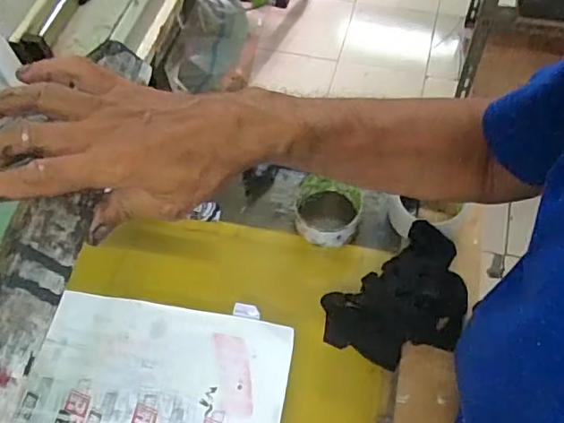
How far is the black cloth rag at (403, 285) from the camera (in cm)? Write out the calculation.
Endpoints: (324, 340), (452, 241)
Actual size ≈ 17.5 cm
Size in the image = √((452 − 324)² + (340 − 241)²) = 162 px
Focal length ≈ 540 px
Depth = focal length × actual size / size in the image = 540 × 17.5 / 162 = 58.3 cm
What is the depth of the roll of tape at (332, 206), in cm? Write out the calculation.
Endpoints: (323, 176), (323, 247)
Actual size ≈ 8.5 cm
Size in the image = 247 − 176 = 71 px
Depth = focal length × actual size / size in the image = 540 × 8.5 / 71 = 64.6 cm
